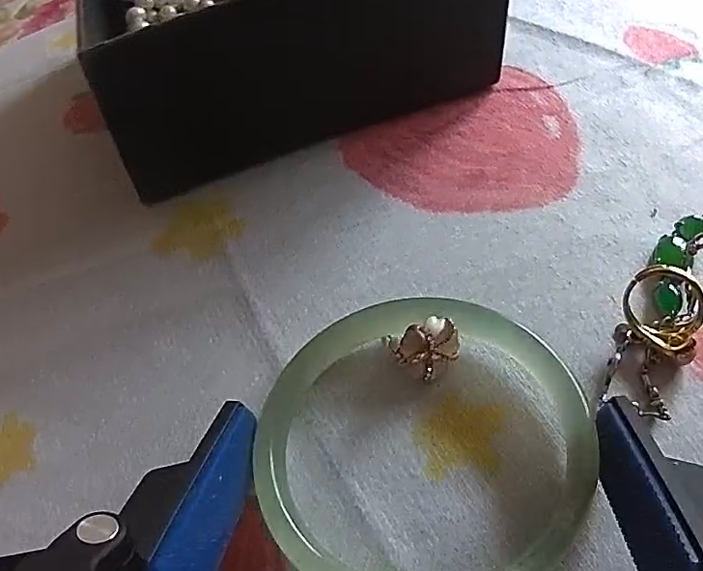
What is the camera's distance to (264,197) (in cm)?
17.2

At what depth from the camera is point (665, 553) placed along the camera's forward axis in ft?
0.240

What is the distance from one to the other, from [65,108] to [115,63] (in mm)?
99

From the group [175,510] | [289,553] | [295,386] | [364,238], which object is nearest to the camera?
[175,510]

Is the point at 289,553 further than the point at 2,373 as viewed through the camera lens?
No

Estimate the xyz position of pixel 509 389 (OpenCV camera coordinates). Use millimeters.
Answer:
(36, 24, 131)

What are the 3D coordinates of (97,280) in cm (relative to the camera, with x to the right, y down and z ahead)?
(-7.3, -0.1, 16.0)

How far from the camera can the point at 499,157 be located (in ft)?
0.572

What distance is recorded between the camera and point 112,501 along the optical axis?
122 mm

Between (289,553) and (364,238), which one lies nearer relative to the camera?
(289,553)

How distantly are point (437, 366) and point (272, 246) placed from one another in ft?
0.187

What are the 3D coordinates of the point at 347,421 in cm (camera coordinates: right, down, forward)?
(-0.1, 3.0, 13.0)

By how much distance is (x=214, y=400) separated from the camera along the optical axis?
0.136m

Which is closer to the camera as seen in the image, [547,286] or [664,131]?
[547,286]

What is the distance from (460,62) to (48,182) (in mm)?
146

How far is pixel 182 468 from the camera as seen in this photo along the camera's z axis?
3.74 inches

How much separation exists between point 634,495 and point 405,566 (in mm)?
48

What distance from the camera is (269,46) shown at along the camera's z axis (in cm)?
14.9

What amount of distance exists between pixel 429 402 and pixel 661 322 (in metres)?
0.061

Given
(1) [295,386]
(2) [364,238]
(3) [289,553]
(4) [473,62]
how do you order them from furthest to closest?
(4) [473,62], (2) [364,238], (1) [295,386], (3) [289,553]

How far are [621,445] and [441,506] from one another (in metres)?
0.040

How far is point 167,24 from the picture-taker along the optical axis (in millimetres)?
132

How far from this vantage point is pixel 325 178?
0.175 metres
